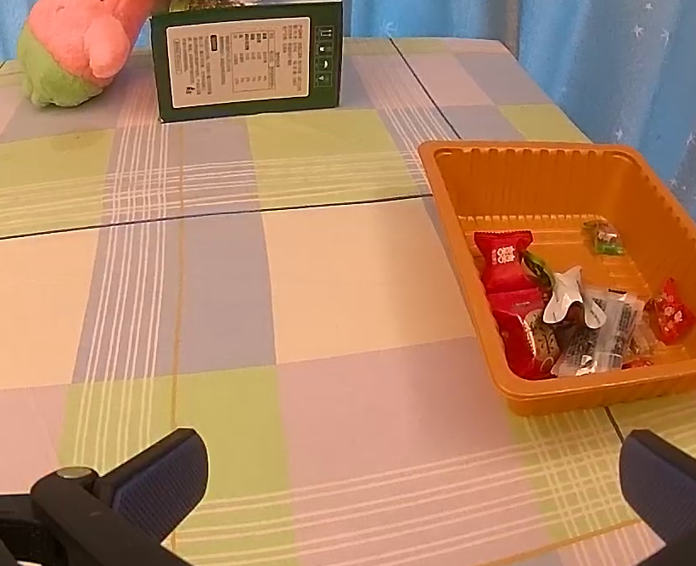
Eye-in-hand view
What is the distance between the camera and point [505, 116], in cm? Depth: 72.1 cm.
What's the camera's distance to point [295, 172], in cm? It's 61.4 cm away.
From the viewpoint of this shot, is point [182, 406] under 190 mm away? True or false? False.
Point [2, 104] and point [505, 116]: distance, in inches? 25.1 in
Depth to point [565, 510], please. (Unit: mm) Close to 357 mm.
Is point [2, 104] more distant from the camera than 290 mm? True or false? True.
